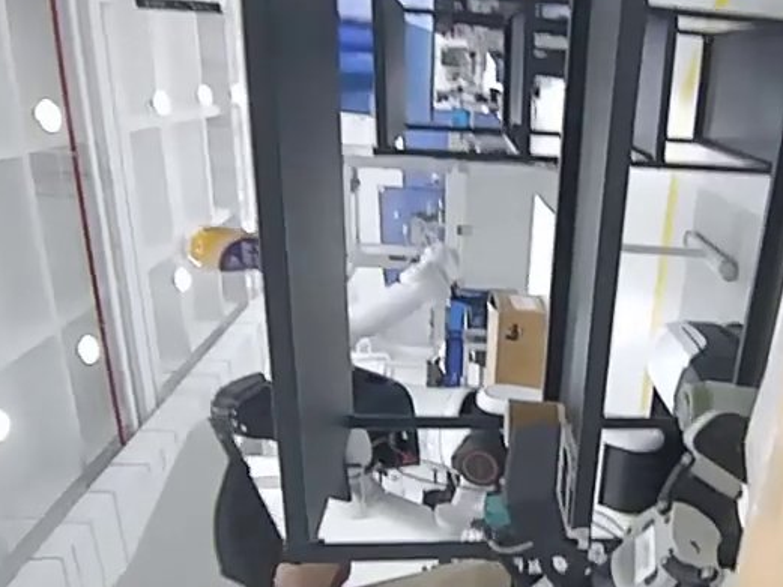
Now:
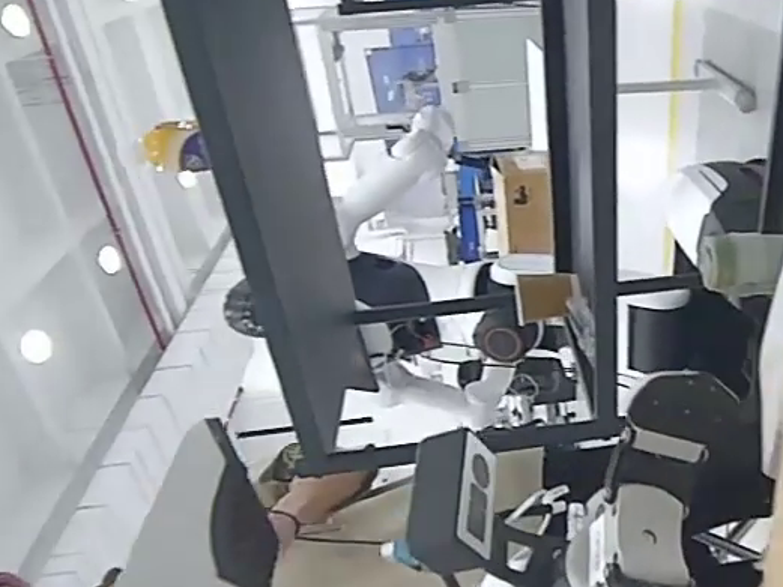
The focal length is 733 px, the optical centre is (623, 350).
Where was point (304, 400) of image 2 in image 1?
[299, 485]
